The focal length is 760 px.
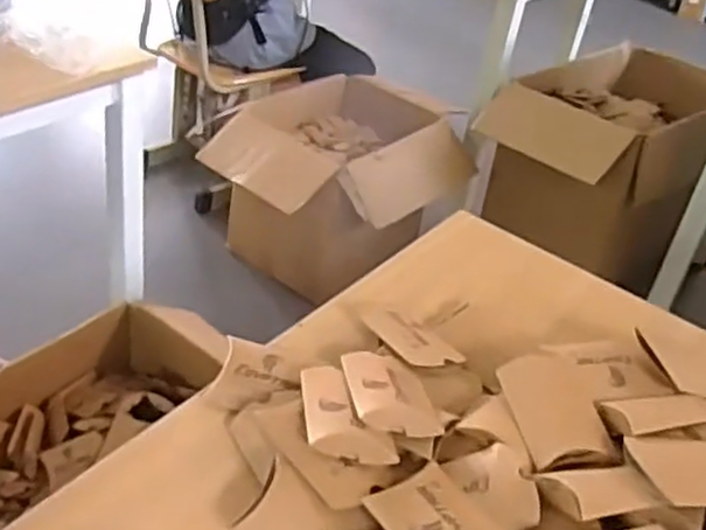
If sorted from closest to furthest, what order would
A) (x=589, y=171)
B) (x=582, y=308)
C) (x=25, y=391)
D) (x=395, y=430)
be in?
(x=395, y=430) < (x=582, y=308) < (x=25, y=391) < (x=589, y=171)

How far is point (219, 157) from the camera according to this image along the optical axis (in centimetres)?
167.5

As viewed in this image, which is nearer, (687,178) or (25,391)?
(25,391)

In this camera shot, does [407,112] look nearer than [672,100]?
Yes

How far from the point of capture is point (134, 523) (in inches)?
18.35

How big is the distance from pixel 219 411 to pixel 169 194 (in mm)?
1793

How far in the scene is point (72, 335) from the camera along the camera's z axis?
3.847ft

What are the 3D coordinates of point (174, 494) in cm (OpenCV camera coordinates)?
(-11.0, 13.8, 48.8)

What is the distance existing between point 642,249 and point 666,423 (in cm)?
134.3

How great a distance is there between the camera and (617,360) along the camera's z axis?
0.581 meters

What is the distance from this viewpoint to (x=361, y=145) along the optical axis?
186.3cm

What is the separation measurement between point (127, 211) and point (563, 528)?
84.2 centimetres

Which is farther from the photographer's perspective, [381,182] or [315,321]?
[381,182]

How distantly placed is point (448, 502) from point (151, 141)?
6.168 ft

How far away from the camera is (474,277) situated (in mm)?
734

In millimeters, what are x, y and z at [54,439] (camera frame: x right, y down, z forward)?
(-418, 238, 1096)

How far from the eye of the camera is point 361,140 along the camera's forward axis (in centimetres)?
186.6

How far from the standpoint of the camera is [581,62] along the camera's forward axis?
2.162 m

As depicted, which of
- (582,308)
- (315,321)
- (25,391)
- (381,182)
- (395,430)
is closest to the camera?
(395,430)

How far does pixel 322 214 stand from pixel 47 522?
120.8cm

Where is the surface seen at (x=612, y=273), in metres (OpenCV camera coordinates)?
(0.604, 0.013, 1.815)

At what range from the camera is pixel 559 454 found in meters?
0.502

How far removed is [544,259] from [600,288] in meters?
0.061
